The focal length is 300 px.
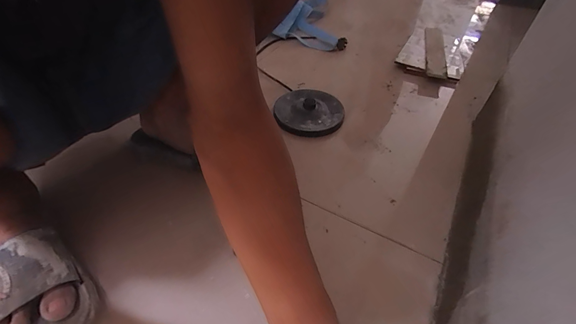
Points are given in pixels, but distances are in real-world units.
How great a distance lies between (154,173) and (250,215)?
12.12 inches

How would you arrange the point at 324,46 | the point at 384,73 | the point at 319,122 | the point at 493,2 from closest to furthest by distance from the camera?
the point at 319,122 → the point at 384,73 → the point at 324,46 → the point at 493,2

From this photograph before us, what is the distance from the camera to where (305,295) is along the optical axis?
0.267 metres

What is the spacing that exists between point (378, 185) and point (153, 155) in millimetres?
400

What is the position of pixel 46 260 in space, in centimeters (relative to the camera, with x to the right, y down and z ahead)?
(-29.1, 11.9, 36.3)

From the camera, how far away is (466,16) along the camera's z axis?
1.097m

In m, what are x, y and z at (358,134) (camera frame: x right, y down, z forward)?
(0.146, -0.056, 0.618)

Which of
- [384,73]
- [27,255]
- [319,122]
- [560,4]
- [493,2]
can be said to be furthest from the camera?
[493,2]

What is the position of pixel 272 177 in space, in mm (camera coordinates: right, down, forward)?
(-15, 15, 289)

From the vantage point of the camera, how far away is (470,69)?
1.086 m

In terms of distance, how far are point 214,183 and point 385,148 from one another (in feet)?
1.269

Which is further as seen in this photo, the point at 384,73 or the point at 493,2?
the point at 493,2

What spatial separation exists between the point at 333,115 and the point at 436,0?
0.906 meters

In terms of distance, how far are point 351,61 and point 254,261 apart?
27.24 inches

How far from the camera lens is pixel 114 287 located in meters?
0.386

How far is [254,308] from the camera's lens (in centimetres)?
37.2

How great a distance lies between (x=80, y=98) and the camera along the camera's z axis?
0.382m

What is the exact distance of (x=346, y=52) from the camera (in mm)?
850

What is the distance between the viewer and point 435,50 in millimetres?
805

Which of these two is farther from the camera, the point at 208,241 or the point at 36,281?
the point at 208,241

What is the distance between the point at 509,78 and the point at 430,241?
1.049ft

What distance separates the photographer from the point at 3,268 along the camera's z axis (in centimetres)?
34.9

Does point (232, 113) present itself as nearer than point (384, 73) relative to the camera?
Yes
